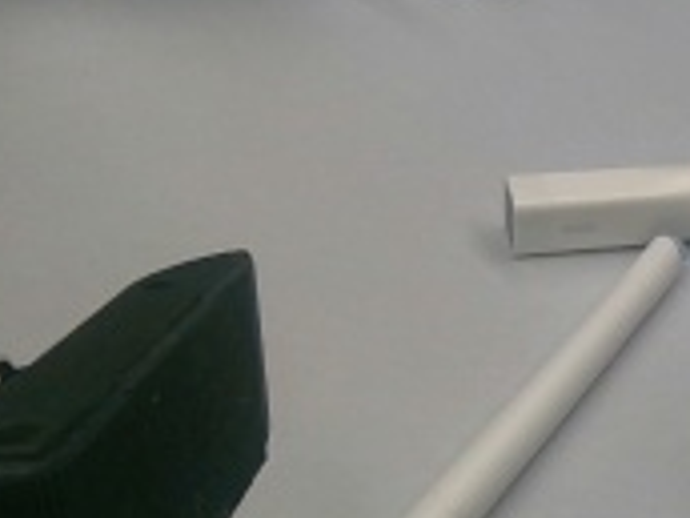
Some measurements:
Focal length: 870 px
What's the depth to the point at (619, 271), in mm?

That's 256 mm.

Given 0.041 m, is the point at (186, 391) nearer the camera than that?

No

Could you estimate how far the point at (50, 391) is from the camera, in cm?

I'd estimate 7.2 cm.

